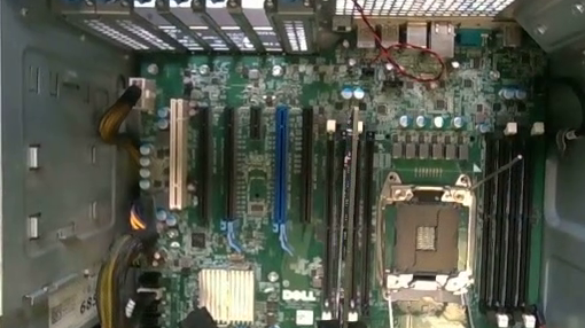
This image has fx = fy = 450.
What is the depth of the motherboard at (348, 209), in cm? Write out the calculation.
Actual size ≈ 30.6 cm
Endpoints: (156, 214), (541, 205)
Apparent size = √((541 - 156)² + (214 - 205)²) = 385 px
Depth = focal length · actual size / apparent size = 450 · 30.6 / 385 = 35.8 cm
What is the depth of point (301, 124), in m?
0.360
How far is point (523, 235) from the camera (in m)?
0.355
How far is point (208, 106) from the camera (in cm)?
36.2
